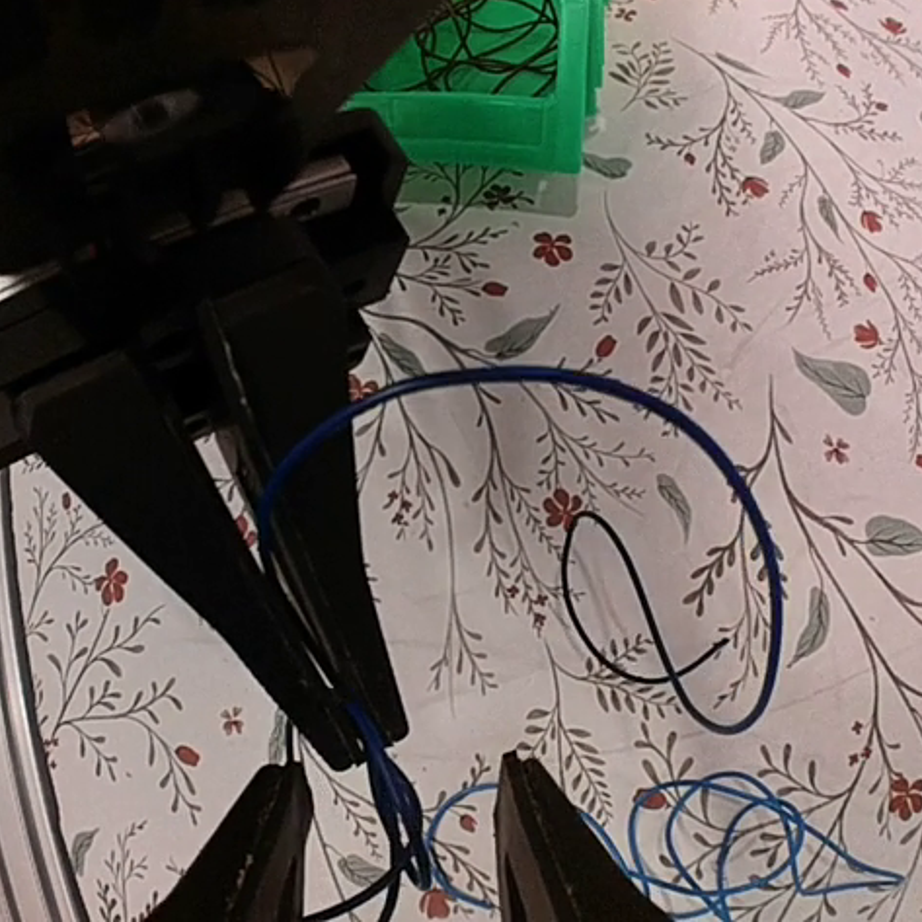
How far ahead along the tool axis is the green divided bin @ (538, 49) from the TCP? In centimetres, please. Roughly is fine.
27 centimeters.
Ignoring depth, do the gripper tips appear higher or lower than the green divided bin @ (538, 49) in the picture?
Lower.
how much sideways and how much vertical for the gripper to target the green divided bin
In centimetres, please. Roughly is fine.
Right: 7 centimeters, then up: 15 centimeters.
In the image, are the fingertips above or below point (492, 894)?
Above.
